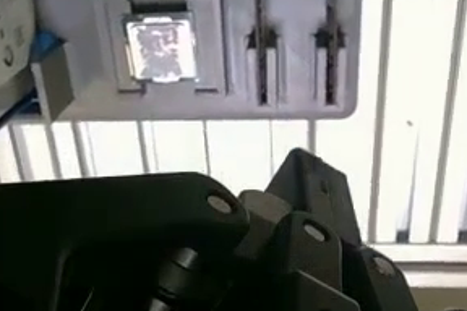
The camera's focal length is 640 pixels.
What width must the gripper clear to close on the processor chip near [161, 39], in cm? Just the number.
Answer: 3.5
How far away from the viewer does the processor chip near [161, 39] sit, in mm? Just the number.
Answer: 334
